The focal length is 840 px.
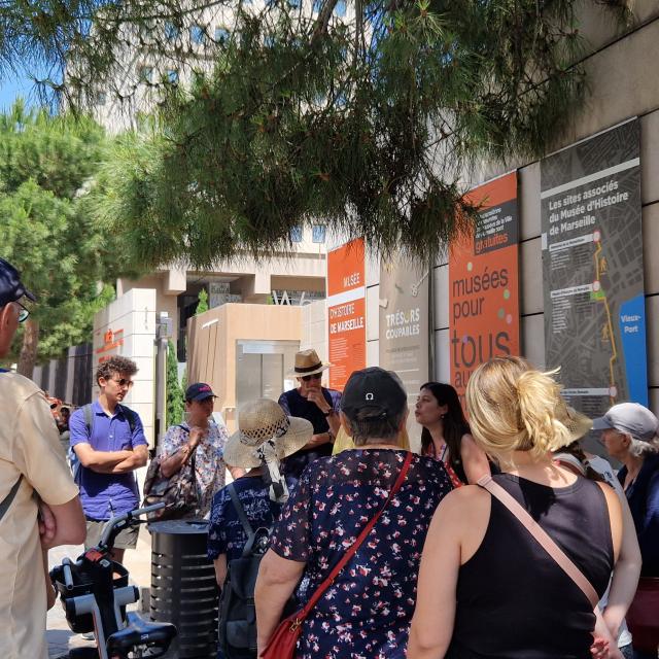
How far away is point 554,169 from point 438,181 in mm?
1238

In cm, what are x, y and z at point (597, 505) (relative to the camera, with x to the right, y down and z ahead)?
(67, 44, 212)

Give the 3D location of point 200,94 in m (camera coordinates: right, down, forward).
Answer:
(-0.69, -1.25, 4.49)

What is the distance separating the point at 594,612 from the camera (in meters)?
2.08

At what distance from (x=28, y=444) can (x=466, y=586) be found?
3.75ft

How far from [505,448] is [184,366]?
3586cm

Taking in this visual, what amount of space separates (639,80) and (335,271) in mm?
5363

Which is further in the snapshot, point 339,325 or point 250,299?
point 250,299

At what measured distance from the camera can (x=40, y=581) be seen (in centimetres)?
219

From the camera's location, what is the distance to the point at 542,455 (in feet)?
6.83

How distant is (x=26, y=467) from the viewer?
84.4 inches

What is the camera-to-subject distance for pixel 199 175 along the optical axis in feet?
15.2

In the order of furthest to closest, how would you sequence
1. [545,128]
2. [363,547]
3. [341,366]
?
[341,366] → [545,128] → [363,547]

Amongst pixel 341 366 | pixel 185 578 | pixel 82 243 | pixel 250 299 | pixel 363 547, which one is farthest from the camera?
pixel 250 299

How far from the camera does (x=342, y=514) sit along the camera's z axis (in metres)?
2.46

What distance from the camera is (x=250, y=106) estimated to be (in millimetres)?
4336

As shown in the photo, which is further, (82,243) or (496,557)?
(82,243)

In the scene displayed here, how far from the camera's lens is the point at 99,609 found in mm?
3373

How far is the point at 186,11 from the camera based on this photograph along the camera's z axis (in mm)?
4531

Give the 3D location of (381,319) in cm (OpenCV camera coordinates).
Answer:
(53, -10, 862)

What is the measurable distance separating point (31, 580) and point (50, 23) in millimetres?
2841

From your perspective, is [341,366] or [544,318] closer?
[544,318]

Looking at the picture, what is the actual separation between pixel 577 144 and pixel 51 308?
22711 mm
